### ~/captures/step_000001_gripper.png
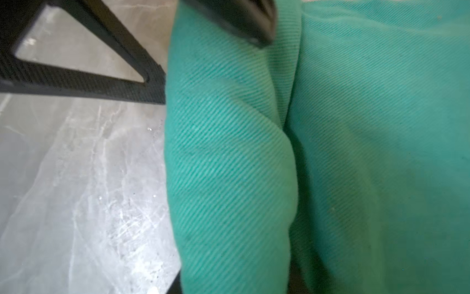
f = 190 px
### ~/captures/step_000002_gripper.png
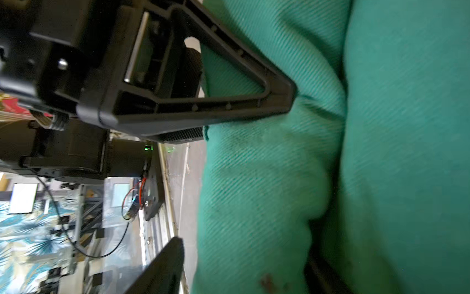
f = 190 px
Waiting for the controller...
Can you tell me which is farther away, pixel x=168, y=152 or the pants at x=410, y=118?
pixel x=168, y=152

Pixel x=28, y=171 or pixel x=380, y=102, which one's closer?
pixel x=380, y=102

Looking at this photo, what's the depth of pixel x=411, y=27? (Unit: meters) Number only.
0.059

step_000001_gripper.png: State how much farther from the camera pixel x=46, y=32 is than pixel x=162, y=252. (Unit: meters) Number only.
0.039

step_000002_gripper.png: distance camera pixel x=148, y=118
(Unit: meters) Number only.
0.081

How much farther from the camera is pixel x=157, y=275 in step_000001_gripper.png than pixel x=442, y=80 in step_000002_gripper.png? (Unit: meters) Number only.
0.060

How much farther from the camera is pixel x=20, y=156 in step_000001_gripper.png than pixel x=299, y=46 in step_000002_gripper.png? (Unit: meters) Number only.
0.048

